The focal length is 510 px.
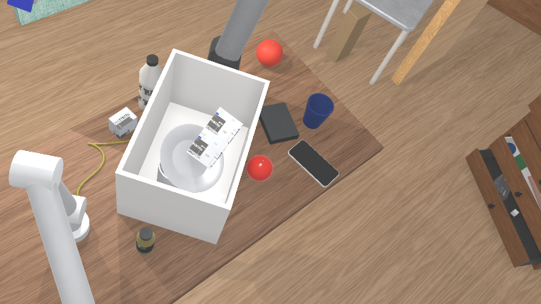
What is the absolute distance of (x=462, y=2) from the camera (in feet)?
7.943

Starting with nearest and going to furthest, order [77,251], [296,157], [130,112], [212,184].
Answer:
[77,251] < [212,184] < [130,112] < [296,157]

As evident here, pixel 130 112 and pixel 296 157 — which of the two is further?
pixel 296 157

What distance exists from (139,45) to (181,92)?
4.423 ft

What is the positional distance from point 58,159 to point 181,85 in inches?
23.72

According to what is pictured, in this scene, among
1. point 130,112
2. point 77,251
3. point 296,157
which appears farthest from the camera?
point 296,157

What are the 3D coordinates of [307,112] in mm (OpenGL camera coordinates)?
(108, 116, -1494)

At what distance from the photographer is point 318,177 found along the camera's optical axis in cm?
145.8

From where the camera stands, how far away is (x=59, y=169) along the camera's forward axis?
2.803 ft

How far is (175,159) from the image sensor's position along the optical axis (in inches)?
48.32

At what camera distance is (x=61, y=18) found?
261.6 centimetres

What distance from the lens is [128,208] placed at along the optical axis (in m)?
1.239

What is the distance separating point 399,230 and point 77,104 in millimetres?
1635

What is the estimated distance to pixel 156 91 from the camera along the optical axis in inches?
48.09

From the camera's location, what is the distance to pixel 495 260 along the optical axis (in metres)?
2.502

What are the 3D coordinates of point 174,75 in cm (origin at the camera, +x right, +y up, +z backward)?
(-25.6, 20.6, -136.9)

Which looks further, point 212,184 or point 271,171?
point 271,171

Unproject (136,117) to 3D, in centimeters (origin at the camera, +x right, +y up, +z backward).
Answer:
(-35.9, 9.2, -136.7)

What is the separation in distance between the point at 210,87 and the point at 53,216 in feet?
2.133

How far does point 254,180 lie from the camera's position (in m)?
1.415

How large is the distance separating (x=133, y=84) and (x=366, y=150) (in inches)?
55.27

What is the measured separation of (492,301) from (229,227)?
5.320ft
